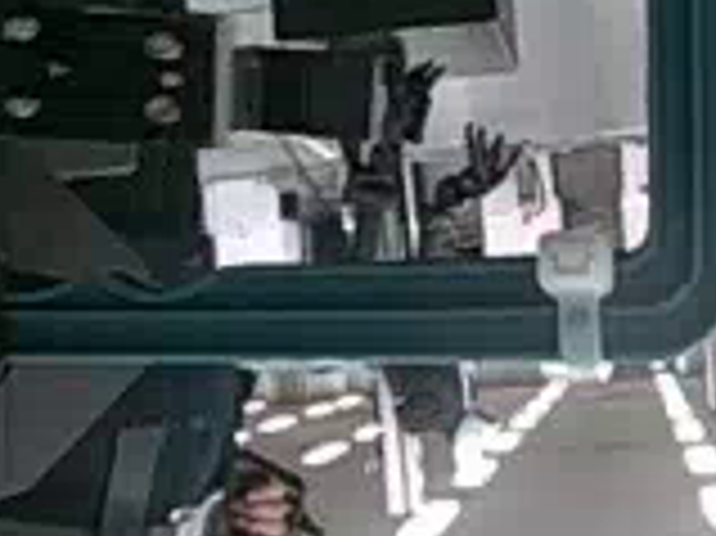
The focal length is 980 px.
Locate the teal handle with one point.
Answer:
(682, 96)

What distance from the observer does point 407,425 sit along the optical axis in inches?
101.17

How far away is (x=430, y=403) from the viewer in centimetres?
256.2

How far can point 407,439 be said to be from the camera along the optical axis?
264.3cm

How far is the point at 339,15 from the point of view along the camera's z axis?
2.546 metres
